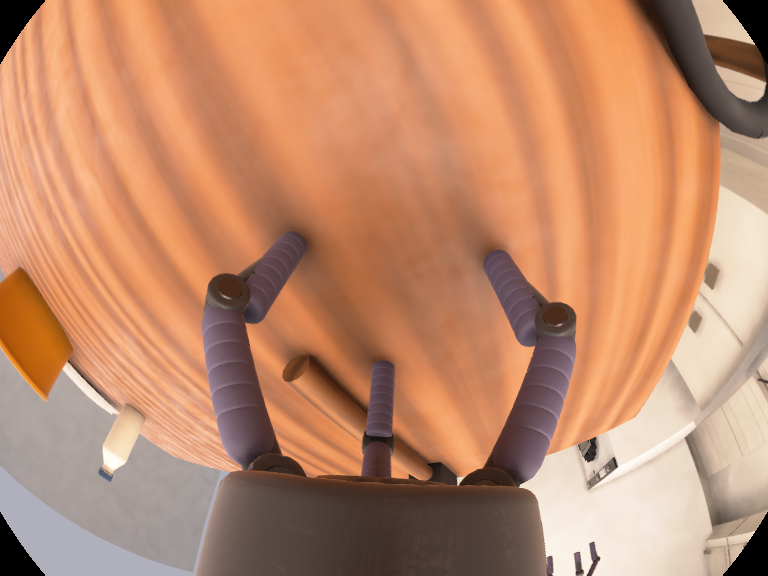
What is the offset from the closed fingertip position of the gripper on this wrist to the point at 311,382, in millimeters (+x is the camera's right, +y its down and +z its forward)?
(-47, 50, 21)

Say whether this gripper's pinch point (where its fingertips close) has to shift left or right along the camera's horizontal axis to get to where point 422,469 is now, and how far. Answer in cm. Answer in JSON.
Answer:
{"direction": "right", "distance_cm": 3.9}

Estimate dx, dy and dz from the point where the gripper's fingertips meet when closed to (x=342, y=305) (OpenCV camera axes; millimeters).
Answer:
(-25, 2, 7)

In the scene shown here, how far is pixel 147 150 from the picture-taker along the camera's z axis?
0.282ft

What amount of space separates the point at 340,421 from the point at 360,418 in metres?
0.017

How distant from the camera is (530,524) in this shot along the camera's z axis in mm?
29

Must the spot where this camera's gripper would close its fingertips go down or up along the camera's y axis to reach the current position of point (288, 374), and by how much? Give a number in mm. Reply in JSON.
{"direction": "down", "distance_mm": 46}

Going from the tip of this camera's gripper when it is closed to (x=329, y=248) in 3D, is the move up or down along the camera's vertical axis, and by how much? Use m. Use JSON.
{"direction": "up", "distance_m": 0.025}

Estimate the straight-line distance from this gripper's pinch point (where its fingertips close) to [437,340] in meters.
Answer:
0.040

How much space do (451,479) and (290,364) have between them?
0.957 ft

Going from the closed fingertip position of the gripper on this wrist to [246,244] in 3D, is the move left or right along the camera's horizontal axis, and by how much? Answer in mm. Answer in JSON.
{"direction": "left", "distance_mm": 70}

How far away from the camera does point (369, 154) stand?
0.303ft

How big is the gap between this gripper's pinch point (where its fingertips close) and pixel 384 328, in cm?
2.1

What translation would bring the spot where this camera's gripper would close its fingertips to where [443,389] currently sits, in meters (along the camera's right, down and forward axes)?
(0.039, 0.065, 0.048)

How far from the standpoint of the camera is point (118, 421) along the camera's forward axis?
0.978 feet

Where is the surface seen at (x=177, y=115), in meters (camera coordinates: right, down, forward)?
(-0.094, -0.079, 0.078)

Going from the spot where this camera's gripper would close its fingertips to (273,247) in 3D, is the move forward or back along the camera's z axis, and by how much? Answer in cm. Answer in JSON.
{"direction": "back", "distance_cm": 3.1}

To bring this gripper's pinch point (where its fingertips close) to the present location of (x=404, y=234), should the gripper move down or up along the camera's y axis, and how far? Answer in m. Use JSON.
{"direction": "up", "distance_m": 0.030}

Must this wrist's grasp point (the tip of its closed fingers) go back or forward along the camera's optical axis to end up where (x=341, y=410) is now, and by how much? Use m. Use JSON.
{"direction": "forward", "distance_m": 0.038}

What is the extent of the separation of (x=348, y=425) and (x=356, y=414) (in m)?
0.010
